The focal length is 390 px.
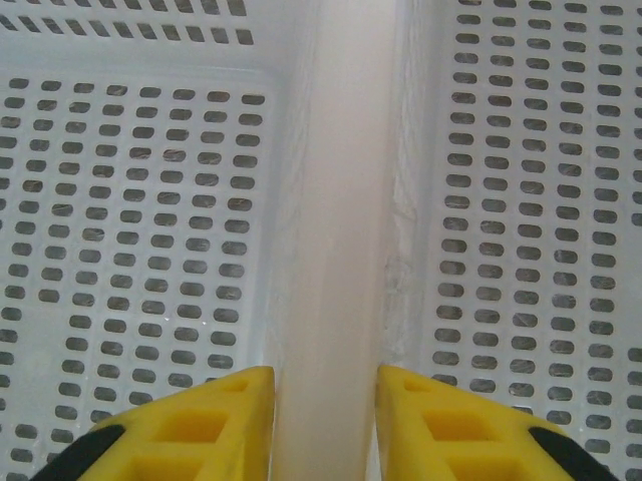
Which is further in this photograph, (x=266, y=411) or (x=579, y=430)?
(x=579, y=430)

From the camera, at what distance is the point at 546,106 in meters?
0.17

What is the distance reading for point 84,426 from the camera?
15.7 cm

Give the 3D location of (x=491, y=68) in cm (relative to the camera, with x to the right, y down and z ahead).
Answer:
(7.2, -7.4, 16.9)

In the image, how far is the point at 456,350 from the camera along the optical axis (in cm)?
15.7

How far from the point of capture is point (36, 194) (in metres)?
0.17

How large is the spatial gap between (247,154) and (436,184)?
8.0cm

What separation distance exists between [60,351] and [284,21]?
161 millimetres

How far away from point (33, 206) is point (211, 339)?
0.315 feet

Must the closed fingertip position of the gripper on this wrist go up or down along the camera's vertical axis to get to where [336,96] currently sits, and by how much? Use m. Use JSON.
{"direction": "up", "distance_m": 0.062}

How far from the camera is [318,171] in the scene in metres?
0.07

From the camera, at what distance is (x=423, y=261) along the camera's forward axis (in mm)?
160

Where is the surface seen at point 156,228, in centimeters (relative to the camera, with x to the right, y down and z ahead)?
(-7.0, -0.3, 16.3)

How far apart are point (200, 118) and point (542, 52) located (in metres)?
0.15

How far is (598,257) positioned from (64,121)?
235 mm

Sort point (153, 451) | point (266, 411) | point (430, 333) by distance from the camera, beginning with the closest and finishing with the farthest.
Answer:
point (153, 451) < point (266, 411) < point (430, 333)

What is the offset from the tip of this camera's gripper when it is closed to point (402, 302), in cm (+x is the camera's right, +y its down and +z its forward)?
(3.1, -0.9, 6.5)

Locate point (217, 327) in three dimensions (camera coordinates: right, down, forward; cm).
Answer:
(-4.4, 3.6, 15.9)

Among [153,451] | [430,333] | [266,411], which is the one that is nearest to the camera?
[153,451]

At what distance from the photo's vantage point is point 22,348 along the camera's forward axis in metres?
0.16

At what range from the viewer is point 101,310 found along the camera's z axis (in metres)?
0.16

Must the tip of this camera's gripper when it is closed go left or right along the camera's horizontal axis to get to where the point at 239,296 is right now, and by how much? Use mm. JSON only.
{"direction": "left", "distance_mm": 35}

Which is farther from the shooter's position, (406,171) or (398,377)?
(406,171)

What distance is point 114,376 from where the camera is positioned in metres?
0.16

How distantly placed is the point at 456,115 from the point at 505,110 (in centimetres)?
2.2

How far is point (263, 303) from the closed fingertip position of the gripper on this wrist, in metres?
0.07
